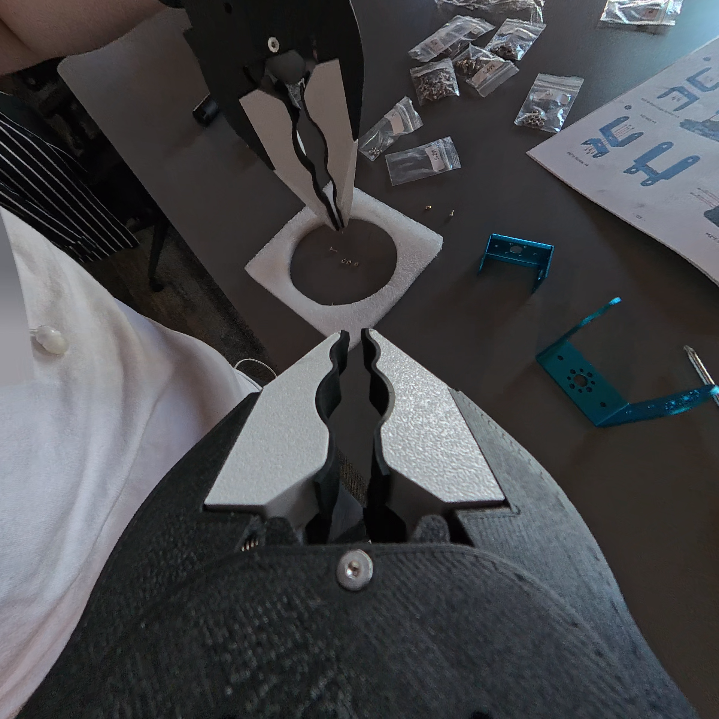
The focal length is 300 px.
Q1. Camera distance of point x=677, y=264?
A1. 21.3 cm

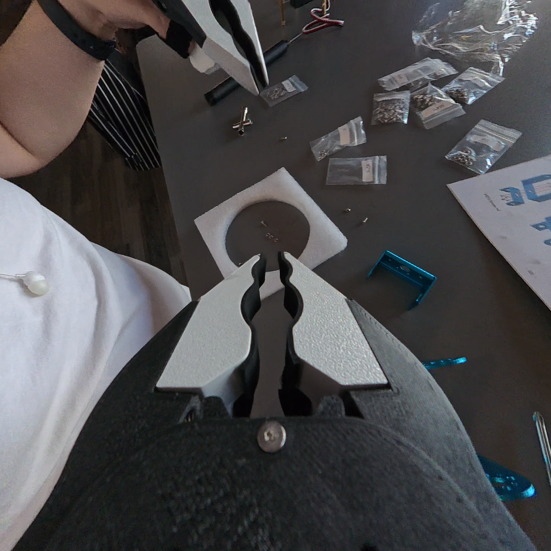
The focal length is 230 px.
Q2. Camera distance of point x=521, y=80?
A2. 26.5 cm

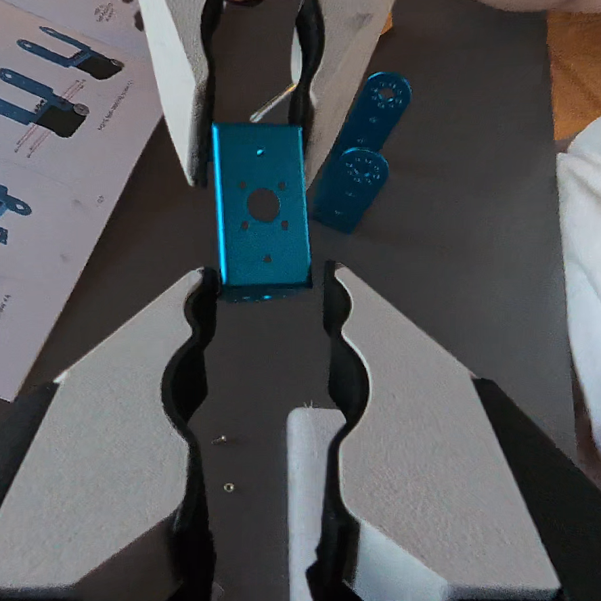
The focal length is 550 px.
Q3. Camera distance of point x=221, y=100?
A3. 32.5 cm

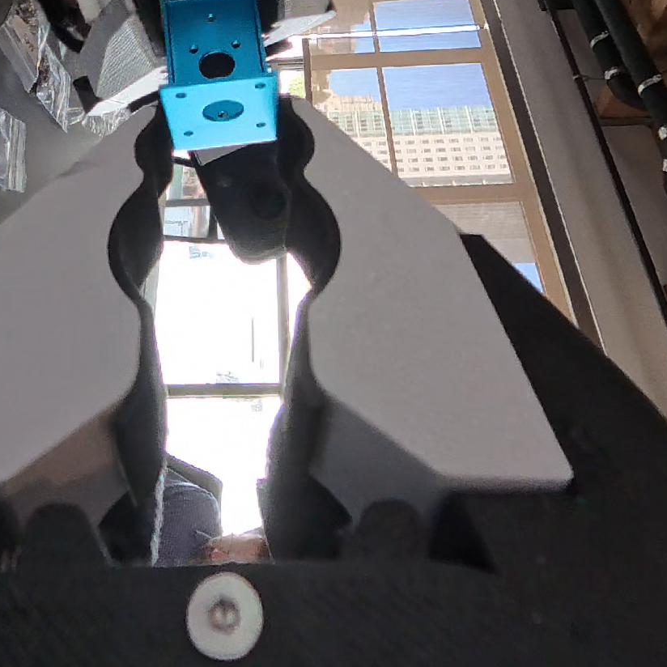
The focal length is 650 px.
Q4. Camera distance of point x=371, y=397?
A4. 7.7 cm

